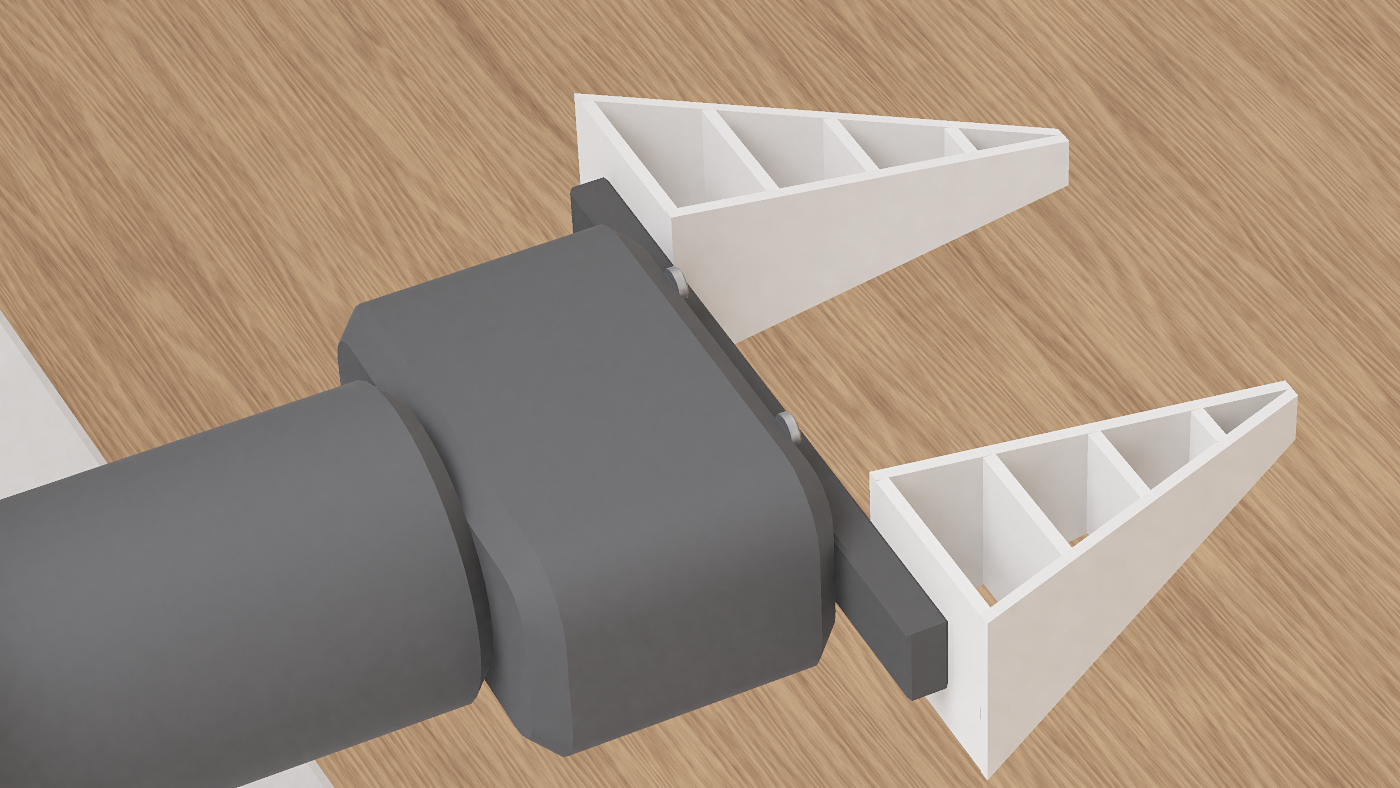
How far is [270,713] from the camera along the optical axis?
611 mm

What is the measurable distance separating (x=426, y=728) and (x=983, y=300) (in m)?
0.33

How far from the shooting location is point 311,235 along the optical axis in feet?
7.09

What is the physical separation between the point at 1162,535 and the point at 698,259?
8.2 centimetres

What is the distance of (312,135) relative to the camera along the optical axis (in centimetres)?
220.4

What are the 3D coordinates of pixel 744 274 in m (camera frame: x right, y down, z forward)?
(0.006, -0.017, 0.676)

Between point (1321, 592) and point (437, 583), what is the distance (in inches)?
55.49

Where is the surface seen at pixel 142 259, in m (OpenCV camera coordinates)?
(-0.249, -0.060, 2.154)

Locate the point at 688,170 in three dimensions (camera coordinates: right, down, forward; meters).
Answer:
(-0.002, -0.032, 0.693)

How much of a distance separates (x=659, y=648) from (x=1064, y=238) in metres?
1.53

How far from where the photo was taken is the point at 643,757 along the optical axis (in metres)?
1.95

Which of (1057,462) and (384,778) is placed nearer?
(1057,462)

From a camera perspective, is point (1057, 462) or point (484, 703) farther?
point (484, 703)

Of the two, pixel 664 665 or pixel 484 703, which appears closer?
pixel 664 665

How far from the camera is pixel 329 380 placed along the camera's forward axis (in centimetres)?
209.8

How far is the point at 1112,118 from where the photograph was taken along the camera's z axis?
86.20 inches

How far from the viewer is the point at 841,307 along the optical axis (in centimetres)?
211.5

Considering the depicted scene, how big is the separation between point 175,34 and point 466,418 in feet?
5.41

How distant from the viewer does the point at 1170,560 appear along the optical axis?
0.64 metres

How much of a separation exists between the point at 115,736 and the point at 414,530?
46 millimetres

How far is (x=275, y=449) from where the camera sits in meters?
0.62
